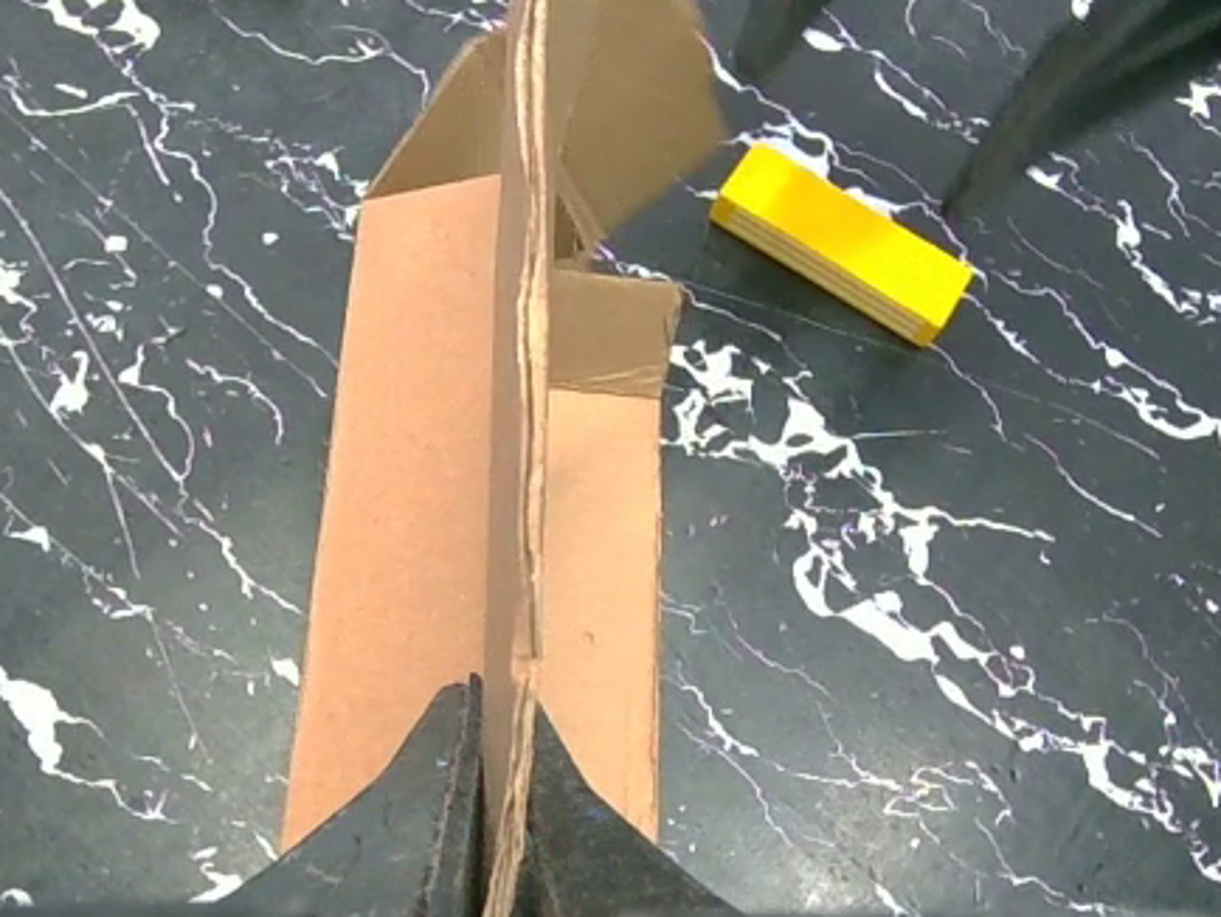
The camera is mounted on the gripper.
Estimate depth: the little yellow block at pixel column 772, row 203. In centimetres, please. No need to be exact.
37 cm

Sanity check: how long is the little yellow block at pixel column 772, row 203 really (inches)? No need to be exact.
3 in

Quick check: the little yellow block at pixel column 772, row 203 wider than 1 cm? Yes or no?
Yes

